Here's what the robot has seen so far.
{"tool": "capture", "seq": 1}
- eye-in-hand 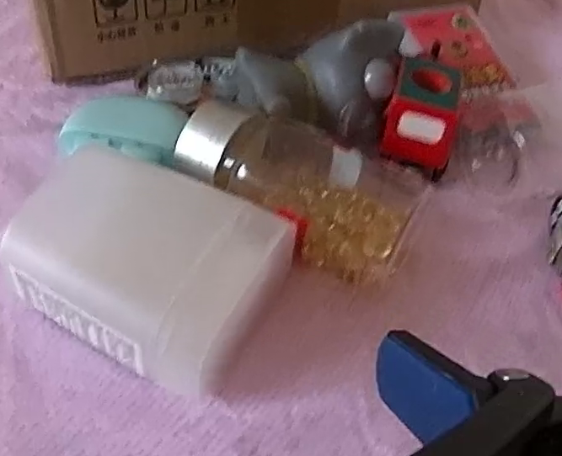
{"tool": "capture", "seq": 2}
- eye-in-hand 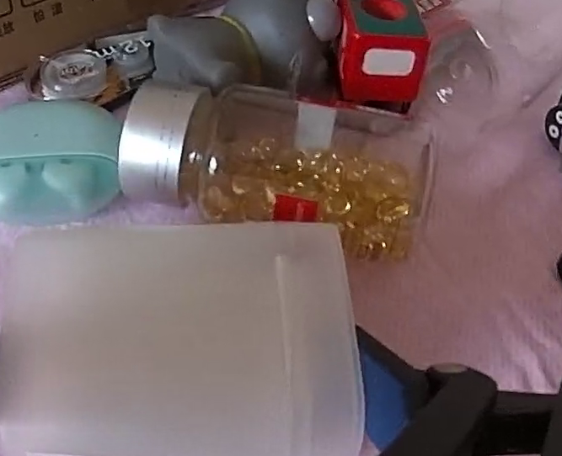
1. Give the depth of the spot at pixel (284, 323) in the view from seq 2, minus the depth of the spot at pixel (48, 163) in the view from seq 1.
-5.1 in
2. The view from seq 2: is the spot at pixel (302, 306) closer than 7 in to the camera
yes
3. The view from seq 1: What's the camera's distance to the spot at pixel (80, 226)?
7.6 in
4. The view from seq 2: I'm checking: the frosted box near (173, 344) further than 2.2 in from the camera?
yes
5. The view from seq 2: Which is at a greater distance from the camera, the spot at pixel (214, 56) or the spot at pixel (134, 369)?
the spot at pixel (214, 56)
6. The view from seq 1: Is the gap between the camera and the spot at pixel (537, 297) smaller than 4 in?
no
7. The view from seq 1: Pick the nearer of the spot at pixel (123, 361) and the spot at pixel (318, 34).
the spot at pixel (123, 361)
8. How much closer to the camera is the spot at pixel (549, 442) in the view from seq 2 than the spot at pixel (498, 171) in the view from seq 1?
7.5 in
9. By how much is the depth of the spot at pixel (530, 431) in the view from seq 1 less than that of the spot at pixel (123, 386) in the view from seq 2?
1.4 in
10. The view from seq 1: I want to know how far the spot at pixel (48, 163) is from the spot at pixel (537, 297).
8.5 in
